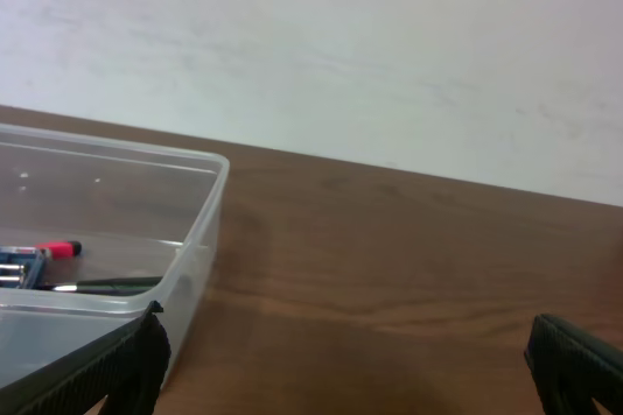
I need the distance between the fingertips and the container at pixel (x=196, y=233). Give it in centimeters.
17.8
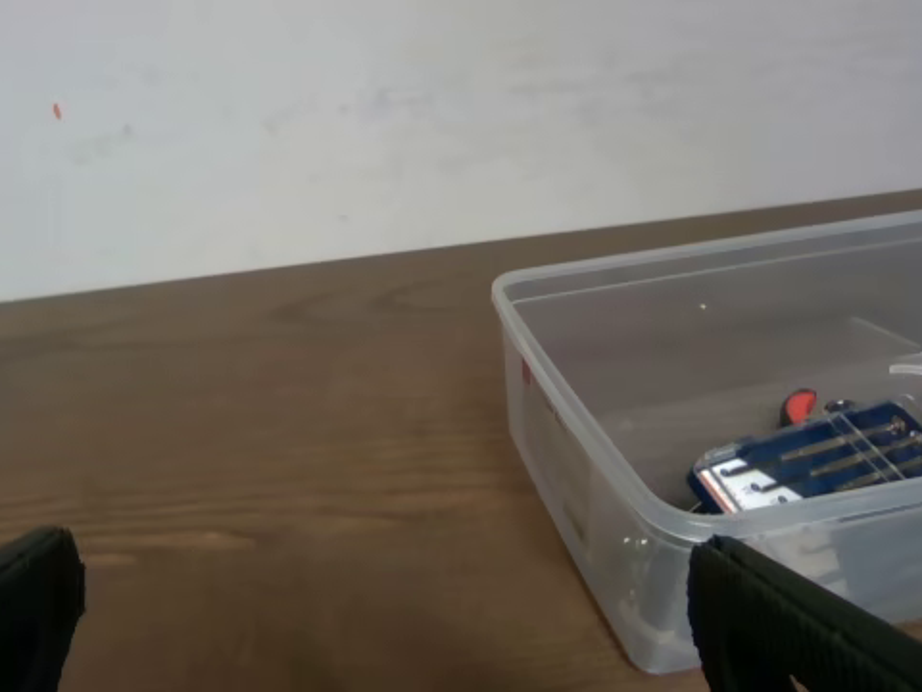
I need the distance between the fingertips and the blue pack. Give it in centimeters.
27.6
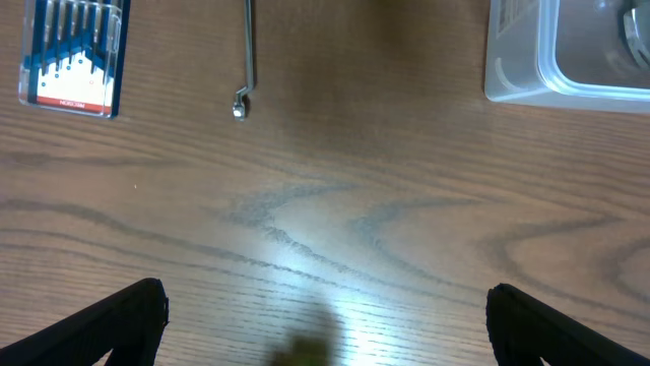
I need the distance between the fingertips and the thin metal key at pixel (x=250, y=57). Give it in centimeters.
22.5
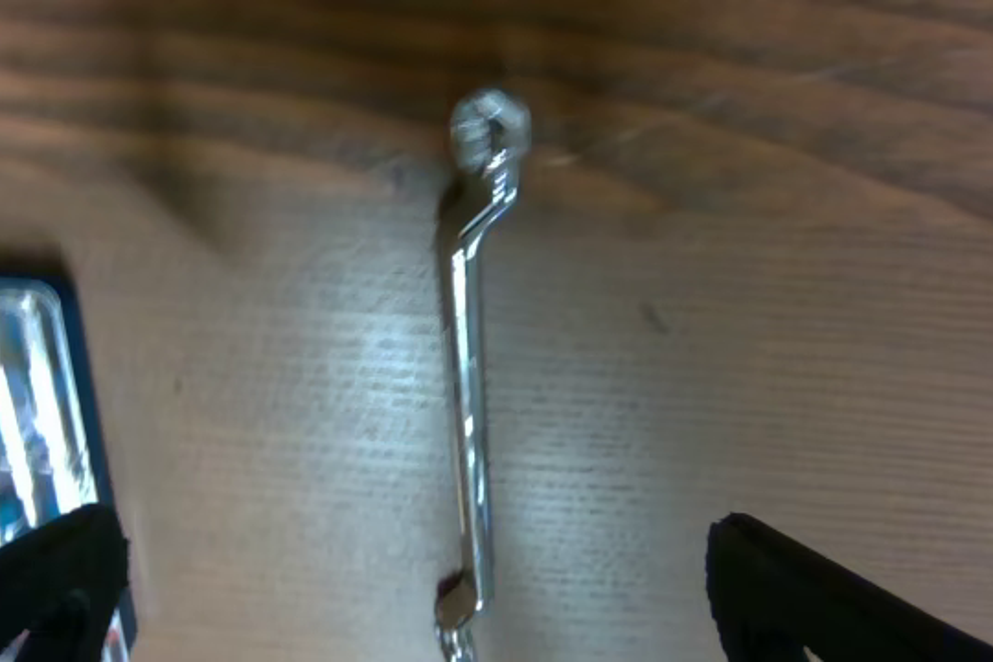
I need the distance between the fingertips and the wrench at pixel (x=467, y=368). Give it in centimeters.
6.2
